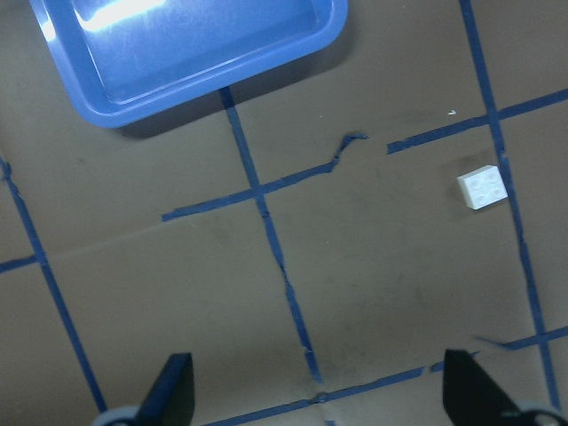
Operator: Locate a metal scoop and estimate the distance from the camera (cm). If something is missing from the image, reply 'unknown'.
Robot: unknown
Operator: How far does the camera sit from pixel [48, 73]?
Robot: The distance from the camera to pixel [48, 73] comes out to 40.4 cm.
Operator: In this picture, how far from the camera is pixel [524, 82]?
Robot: Seen from the camera, pixel [524, 82] lies at a depth of 38.8 cm.
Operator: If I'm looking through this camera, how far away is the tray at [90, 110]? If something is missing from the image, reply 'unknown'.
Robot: The tray at [90, 110] sits 37.6 cm from the camera.
